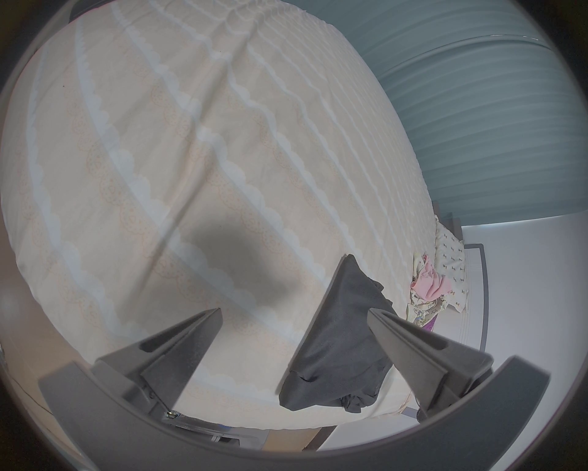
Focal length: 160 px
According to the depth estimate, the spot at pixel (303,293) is 175 mm from the camera.
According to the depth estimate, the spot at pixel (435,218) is 1121 mm from the camera.
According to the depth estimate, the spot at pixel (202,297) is 111 mm from the camera.
